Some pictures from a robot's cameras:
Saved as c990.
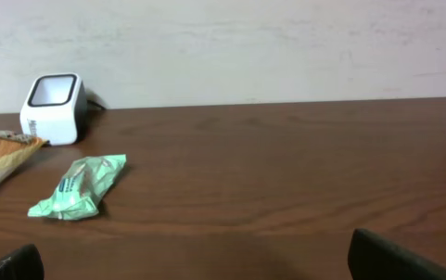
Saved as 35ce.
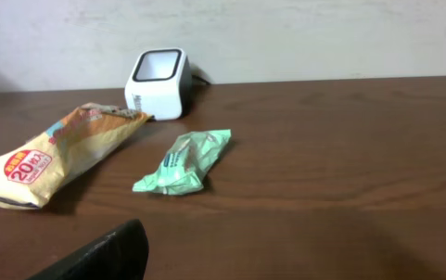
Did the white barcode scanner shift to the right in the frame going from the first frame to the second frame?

yes

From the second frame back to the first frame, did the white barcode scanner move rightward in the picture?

no

